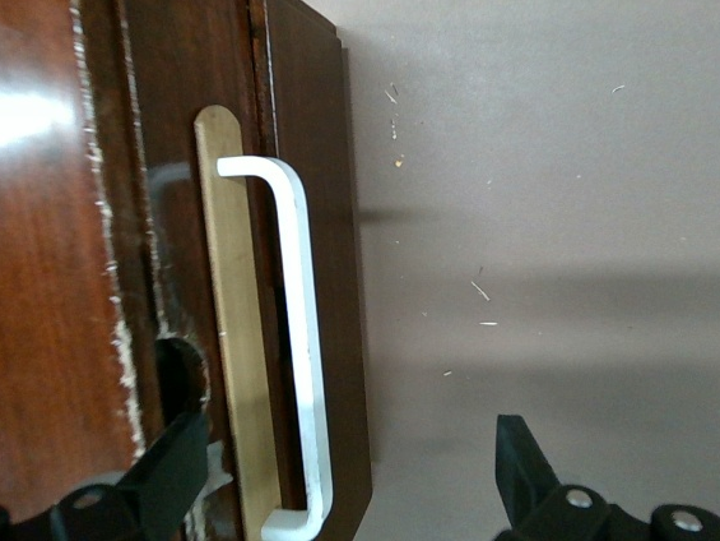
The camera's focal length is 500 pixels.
- does the white handle fall within 42 millimetres of gripper tips
Answer in JSON.
- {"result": false}
